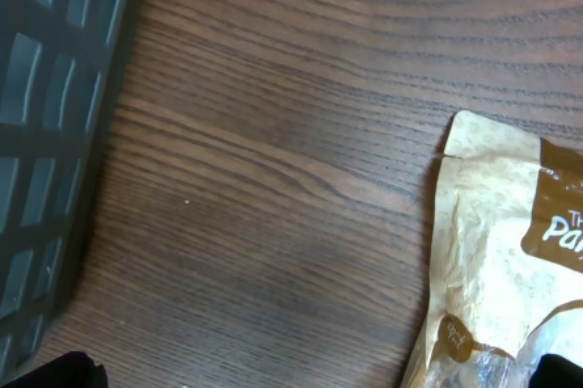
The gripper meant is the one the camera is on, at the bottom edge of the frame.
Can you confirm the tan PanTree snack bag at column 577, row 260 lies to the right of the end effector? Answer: Yep.
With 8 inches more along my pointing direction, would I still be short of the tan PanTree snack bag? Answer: Nope.
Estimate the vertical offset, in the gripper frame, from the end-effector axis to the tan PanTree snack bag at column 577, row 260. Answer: Down: 1.0 inches.
